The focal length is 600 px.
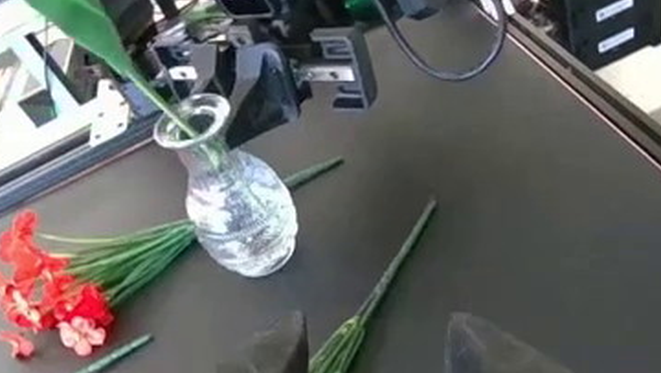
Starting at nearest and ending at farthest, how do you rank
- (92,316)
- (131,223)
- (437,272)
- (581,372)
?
(581,372) < (437,272) < (92,316) < (131,223)

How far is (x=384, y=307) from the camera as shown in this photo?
0.387 meters

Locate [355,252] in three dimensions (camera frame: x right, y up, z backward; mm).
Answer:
(18, -49, -436)

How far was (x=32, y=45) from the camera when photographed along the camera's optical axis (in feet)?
5.655

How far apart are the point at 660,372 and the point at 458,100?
296 mm

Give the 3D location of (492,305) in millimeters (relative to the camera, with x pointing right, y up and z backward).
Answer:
(99, -73, -357)

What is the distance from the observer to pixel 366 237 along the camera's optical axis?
1.456 feet

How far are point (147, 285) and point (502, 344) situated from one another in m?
0.456

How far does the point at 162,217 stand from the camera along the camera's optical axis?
569mm

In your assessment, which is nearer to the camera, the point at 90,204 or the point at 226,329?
the point at 226,329

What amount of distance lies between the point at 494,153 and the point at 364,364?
7.75 inches

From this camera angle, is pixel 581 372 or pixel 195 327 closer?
pixel 581 372

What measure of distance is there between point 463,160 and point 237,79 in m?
0.181

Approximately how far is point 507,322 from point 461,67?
0.292m

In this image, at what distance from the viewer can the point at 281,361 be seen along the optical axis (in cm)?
7.9

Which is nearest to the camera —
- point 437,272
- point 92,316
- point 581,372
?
point 581,372

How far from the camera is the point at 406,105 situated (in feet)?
1.807

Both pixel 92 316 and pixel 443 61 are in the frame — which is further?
pixel 443 61

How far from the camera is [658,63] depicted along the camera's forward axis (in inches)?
68.08

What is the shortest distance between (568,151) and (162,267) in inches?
13.32

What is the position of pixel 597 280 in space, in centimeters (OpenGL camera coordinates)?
(15.6, -5.5, -34.3)

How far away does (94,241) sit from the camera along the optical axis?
0.579 m

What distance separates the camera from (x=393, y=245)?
427 mm
